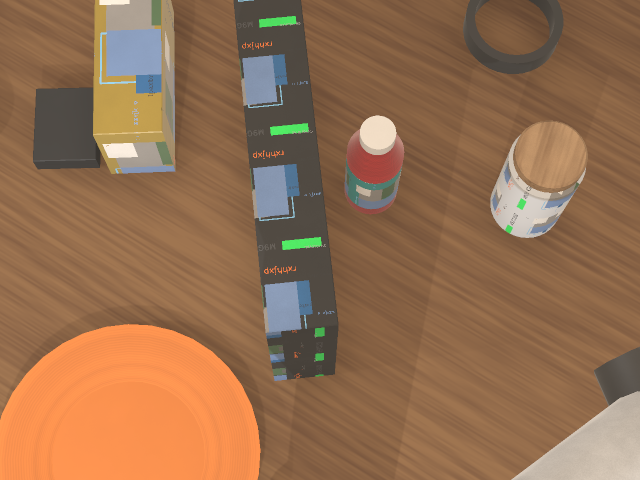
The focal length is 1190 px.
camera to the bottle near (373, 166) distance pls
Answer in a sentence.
It's about 100.2 centimeters away.
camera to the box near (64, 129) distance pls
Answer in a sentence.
It's about 110.6 centimeters away.
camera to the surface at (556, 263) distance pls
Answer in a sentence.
It's about 109.2 centimeters away.
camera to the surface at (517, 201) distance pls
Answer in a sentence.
It's about 101.9 centimeters away.
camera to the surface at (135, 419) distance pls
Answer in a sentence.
It's about 104.5 centimeters away.
